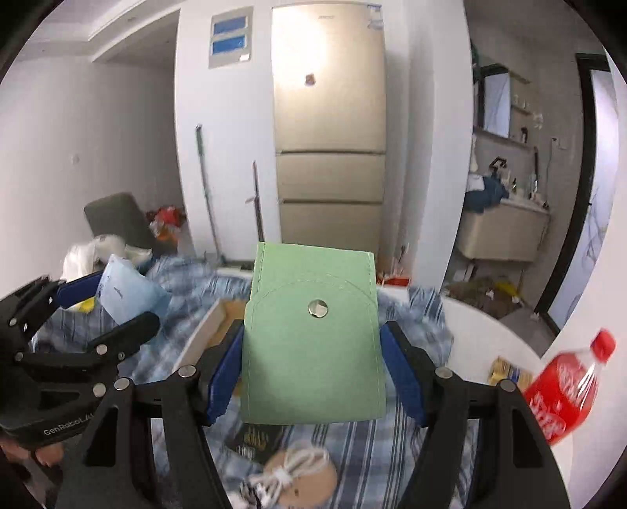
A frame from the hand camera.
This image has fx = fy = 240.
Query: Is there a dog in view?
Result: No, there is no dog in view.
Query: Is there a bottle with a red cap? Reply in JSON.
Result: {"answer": "yes"}
Query: The point at <255, 443> vs the blue pack at <125, 294>, which is nearer the lens? Reply in plain English.
Result: In the depth comparison of the point at <255, 443> and the blue pack at <125, 294>, the closer one is the blue pack.
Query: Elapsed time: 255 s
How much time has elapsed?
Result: The elapsed time is 255 s.
Query: Tell me the distance between the camera and the plaid cloth at <392, 450>. (in centimetres) Reply in plain English.
Result: The camera depth at the plaid cloth at <392, 450> is 21.8 centimeters.
Query: depth of the spot at pixel <290, 165>
(in centimetres) Reply in plain English.
Result: The range from the camera to the spot at pixel <290, 165> is 109.0 centimeters.
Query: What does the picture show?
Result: A gripper holds a green pouch with a snap above a table covered with plaid cloth and assorted items, with a refrigerator and a sink area behind.
